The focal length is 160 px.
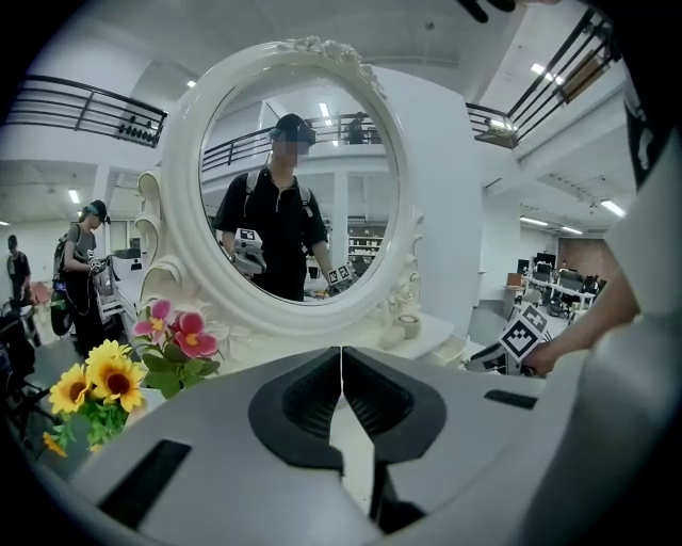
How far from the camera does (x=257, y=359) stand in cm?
25.4

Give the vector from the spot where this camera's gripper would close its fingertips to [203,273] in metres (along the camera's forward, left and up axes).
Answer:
(0.070, 0.194, 0.050)

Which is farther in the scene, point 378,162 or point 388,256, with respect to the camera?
point 378,162

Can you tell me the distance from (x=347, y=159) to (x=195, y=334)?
3111 mm

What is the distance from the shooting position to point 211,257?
0.605 feet

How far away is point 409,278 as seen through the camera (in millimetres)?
461

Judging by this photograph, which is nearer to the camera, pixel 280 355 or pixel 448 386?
pixel 448 386

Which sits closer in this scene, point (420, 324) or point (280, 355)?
point (280, 355)

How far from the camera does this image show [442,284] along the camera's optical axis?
2.263 ft

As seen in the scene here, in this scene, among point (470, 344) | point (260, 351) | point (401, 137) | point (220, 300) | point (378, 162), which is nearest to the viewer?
point (220, 300)

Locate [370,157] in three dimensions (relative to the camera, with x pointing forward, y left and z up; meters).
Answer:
(2.426, -0.518, 1.980)

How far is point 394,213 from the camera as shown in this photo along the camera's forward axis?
0.425 m

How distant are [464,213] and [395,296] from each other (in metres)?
0.589

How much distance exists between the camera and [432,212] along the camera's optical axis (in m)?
0.647

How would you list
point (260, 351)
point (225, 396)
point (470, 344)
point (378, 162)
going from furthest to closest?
point (378, 162) > point (470, 344) > point (260, 351) > point (225, 396)

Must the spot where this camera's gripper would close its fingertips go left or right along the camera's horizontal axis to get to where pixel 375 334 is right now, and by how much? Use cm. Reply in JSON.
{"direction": "right", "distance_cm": 7.5}

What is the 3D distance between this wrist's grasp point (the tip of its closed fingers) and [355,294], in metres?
0.258

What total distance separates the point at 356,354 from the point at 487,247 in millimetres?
4318

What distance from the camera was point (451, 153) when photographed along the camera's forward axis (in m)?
0.584

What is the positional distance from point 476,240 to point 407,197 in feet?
1.771

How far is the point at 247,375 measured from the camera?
0.067 m

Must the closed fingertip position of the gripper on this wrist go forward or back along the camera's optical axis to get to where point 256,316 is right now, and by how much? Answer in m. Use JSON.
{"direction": "forward", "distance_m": 0.118}

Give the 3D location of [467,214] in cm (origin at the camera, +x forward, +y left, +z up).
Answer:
(62.9, -60.5, 27.0)

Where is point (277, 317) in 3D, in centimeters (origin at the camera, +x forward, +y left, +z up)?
(24.8, 10.3, -7.5)

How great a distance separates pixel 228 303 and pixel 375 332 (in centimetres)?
31.6

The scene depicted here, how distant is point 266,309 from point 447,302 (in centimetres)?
79.1

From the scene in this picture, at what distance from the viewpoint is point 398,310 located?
17.38 inches
